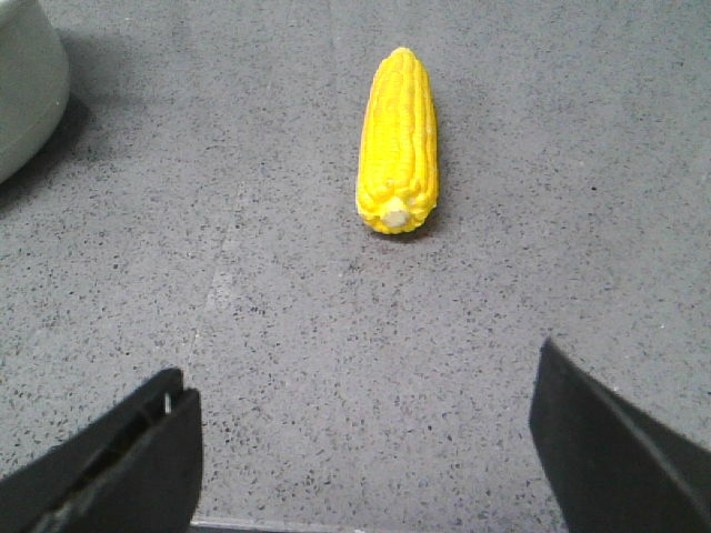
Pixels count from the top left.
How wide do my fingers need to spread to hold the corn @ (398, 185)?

Side to side, the width of the corn @ (398, 185) is about 4.7 centimetres.

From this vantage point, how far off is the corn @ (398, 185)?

The camera is separated from the corn @ (398, 185) by 30.8 centimetres.

